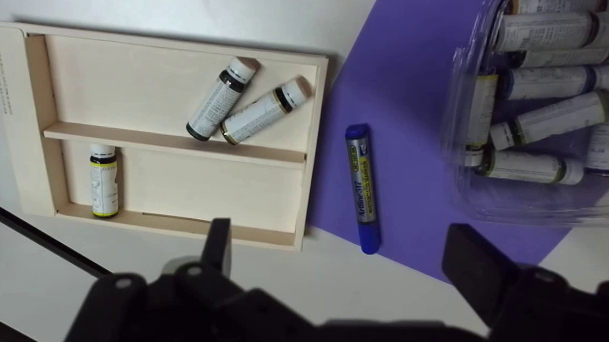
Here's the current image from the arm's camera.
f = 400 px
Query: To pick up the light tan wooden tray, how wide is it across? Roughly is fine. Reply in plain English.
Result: The true width of the light tan wooden tray is 18 centimeters.
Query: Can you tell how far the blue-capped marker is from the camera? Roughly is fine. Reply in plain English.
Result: Seen from the camera, the blue-capped marker lies at a depth of 34 centimeters.
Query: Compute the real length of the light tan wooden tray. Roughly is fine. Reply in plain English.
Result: The maximum extent of the light tan wooden tray is roughly 28 centimeters.
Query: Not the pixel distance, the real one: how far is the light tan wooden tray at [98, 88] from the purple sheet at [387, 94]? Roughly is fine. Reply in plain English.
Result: The distance of the light tan wooden tray at [98, 88] from the purple sheet at [387, 94] is about 26 centimeters.
